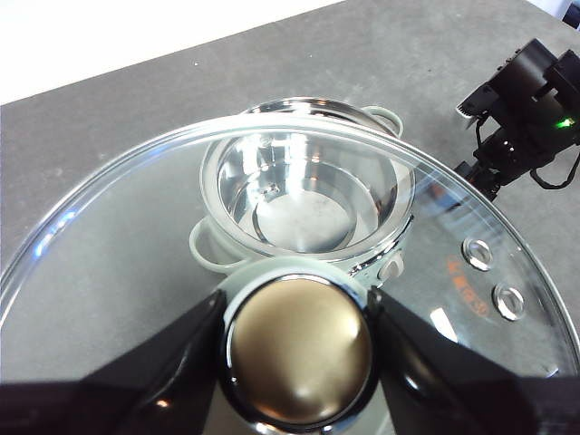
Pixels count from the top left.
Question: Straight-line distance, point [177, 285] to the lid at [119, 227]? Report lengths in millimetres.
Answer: 125mm or so.

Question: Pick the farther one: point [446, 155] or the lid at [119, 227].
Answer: Point [446, 155] is more distant.

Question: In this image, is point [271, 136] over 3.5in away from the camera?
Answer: yep

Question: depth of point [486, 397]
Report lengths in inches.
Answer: The depth is 2.6in.

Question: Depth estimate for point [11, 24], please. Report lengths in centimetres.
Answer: 61.4cm, roughly.

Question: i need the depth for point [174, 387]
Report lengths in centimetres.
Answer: 8.8cm.

